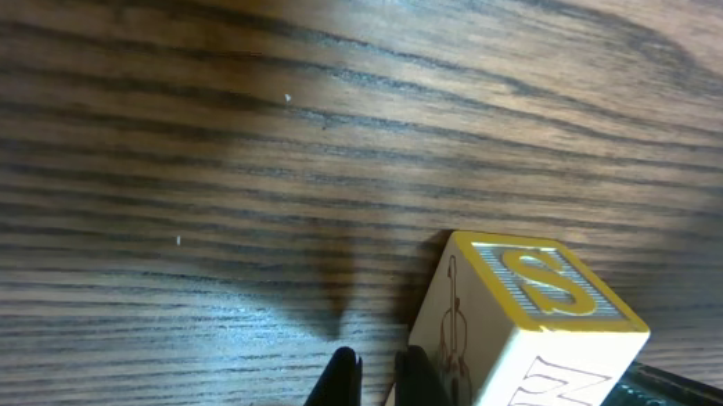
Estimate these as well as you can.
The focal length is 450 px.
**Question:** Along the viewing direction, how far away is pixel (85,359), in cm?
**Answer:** 9.0 cm.

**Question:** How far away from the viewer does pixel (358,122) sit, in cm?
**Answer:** 7.8 cm.

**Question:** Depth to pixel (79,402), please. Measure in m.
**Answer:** 0.095 m.

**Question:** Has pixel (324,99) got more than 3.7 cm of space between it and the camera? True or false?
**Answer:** True.

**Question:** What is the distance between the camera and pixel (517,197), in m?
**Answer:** 0.093 m.

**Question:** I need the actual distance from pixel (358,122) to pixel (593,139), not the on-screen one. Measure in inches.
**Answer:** 1.9 in.

